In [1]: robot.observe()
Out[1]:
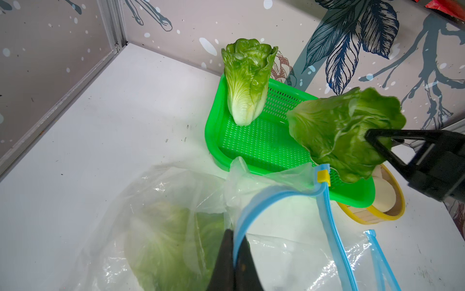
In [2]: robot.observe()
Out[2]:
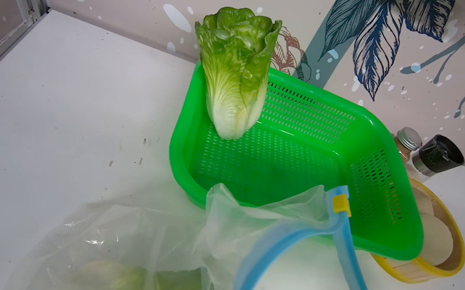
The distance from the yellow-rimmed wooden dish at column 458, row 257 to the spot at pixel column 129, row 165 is 21.6 inches.
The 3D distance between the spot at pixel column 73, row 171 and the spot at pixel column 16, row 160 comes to 2.6 inches.
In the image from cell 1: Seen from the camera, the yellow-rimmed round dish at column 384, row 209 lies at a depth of 14.5 inches.
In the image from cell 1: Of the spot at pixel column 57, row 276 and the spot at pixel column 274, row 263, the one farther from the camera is the spot at pixel column 274, row 263.
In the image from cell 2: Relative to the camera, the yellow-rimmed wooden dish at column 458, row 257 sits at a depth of 15.6 inches.
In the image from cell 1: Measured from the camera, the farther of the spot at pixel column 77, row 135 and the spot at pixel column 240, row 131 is the spot at pixel column 240, row 131.
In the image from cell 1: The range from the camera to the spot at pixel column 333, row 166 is 10.6 inches.
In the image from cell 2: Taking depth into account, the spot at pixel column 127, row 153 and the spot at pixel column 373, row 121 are 17.3 inches apart.
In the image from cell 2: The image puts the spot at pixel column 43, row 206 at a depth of 11.4 inches.
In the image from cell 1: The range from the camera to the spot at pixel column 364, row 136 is 9.5 inches.
